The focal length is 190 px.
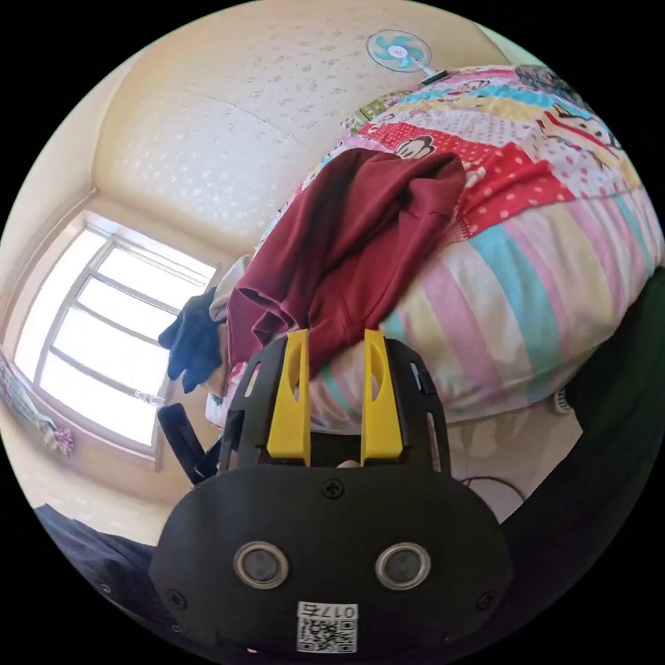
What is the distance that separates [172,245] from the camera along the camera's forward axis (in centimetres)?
159.2

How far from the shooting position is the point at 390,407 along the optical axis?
0.072m

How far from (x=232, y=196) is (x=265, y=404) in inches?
90.78

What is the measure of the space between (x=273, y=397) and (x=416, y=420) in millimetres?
58

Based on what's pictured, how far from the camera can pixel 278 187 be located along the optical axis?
4.978 ft

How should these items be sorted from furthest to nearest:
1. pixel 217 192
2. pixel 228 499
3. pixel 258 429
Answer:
pixel 217 192, pixel 258 429, pixel 228 499

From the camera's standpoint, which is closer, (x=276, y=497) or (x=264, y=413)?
(x=276, y=497)

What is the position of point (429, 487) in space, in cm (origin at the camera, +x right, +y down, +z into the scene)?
(2.8, 4.3, 4.2)

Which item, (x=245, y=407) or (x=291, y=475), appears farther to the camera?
(x=245, y=407)

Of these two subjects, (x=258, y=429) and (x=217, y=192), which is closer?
(x=258, y=429)

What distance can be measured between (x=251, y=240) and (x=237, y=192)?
1.978ft

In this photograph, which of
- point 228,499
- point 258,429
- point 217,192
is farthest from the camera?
point 217,192

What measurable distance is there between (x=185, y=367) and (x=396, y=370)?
79.1 centimetres

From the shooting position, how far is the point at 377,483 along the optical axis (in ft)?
0.146

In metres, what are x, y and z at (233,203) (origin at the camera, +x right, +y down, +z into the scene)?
(-1.055, -1.406, 1.586)

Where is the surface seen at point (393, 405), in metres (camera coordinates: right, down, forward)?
(0.024, 0.027, 0.073)

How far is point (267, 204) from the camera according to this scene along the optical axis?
1653mm

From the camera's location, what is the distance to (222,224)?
1.773 meters

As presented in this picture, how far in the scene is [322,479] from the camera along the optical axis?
0.046m

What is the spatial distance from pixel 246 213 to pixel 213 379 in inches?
74.23

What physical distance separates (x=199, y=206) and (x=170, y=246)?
55.3 centimetres

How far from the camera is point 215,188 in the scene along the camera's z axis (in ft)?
4.605

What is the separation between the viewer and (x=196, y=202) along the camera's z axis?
1.478 metres
